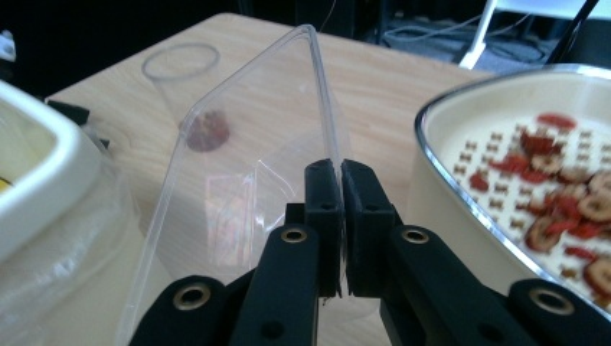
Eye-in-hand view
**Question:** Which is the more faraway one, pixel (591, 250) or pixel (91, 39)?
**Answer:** pixel (91, 39)

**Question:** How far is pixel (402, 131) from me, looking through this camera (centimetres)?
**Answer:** 34.8 centimeters

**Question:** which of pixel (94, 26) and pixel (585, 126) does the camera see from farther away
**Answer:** pixel (94, 26)

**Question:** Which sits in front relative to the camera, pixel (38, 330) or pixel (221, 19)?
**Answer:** pixel (38, 330)

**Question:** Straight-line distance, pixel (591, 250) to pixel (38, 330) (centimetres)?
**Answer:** 23.5 centimeters

